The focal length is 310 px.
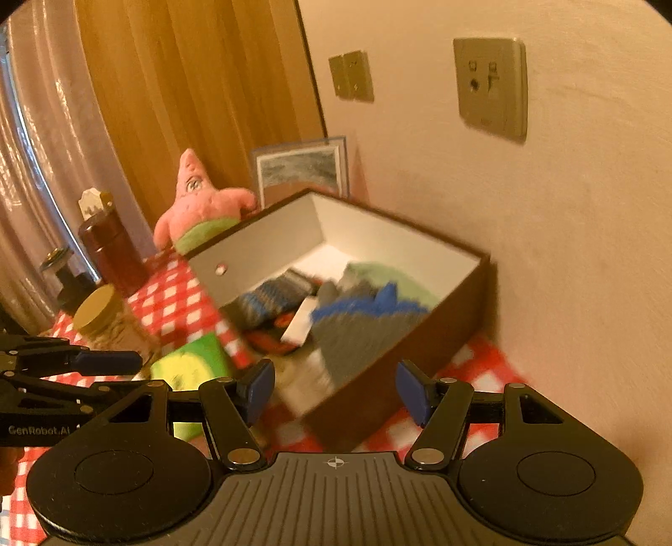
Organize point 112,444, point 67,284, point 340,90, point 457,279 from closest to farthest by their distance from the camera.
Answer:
point 112,444
point 457,279
point 340,90
point 67,284

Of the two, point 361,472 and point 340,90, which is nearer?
point 361,472

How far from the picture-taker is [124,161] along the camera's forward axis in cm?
57.7

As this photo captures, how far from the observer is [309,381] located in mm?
364

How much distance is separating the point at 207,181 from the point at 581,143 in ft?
2.25

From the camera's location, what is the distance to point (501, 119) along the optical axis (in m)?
0.21

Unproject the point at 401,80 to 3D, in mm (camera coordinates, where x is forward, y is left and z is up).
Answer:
(327, -84, 267)

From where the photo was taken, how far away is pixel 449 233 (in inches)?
15.01

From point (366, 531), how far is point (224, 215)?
0.65 m

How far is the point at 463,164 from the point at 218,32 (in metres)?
0.62

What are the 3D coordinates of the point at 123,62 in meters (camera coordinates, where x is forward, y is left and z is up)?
(0.434, 0.470, 0.508)

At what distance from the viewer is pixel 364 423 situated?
273 millimetres

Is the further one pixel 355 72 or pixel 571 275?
pixel 355 72

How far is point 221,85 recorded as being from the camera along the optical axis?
1.850 feet

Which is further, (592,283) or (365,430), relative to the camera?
(365,430)

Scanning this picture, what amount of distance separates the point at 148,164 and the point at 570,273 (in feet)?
2.64

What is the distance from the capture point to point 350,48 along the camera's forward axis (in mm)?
403

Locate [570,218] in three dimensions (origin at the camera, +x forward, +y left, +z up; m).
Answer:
(0.187, -0.181, 0.056)

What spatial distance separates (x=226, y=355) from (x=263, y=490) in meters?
0.31

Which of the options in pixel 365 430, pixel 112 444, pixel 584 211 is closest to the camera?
pixel 112 444

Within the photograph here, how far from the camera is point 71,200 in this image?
3.894ft

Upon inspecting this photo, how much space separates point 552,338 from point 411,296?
0.20 metres

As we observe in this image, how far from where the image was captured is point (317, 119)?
68.9 centimetres
